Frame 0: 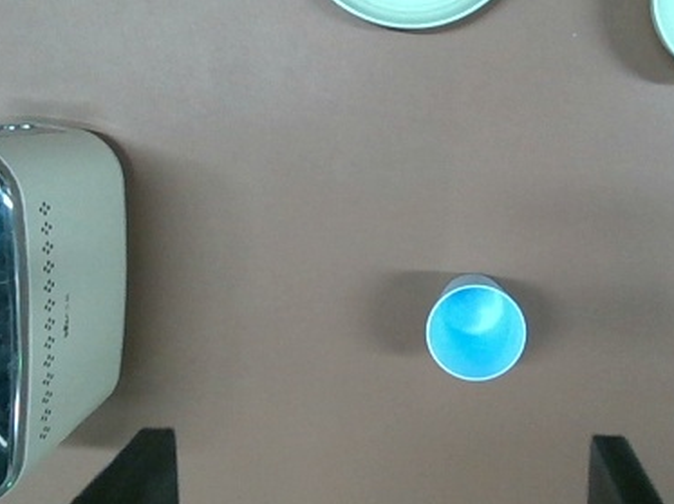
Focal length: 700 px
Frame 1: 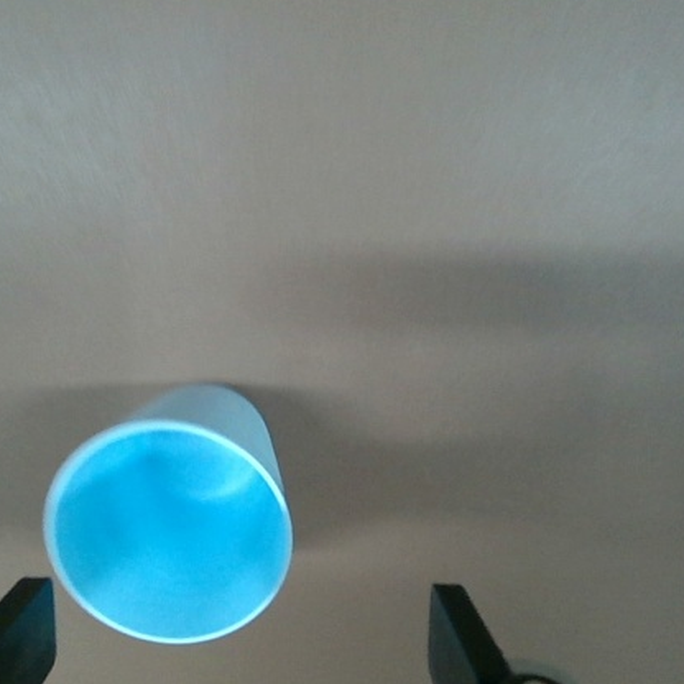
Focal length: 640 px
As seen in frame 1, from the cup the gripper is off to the right.
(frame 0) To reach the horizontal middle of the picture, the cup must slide left.
